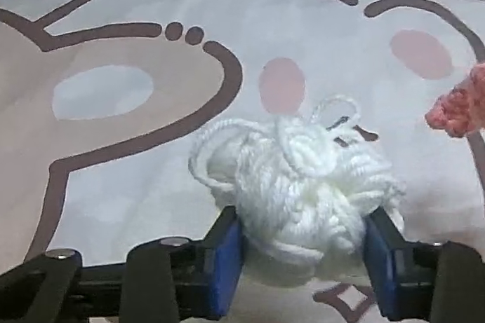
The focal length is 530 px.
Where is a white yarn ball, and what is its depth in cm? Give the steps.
Position in the image: (304, 182)
Opposite edges: (265, 125), (355, 280)
Apparent size = √((355 − 265)² + (280 − 125)²) = 179 px
Physical size ≈ 4.8 cm
Distance = focal length × physical size ÷ apparent size = 530 × 4.8 ÷ 179 = 14.2 cm
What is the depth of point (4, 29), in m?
0.285
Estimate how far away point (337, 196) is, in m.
0.131
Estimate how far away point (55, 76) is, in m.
0.271
